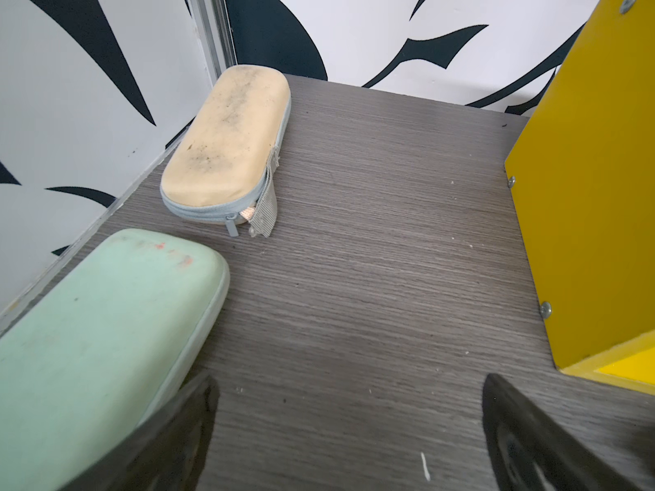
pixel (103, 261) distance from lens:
15.3 centimetres.
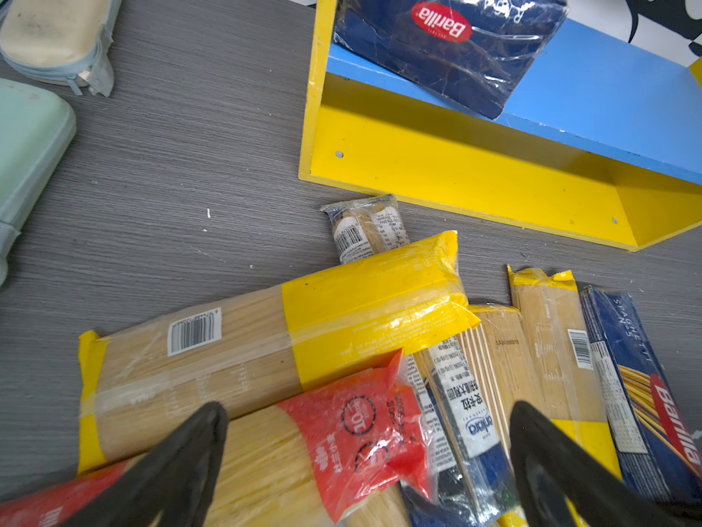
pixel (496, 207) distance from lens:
37.9 centimetres.
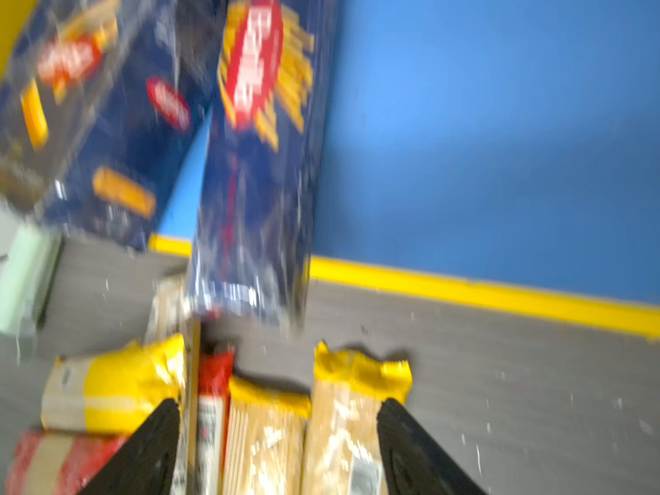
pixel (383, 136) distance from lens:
17.4 centimetres.
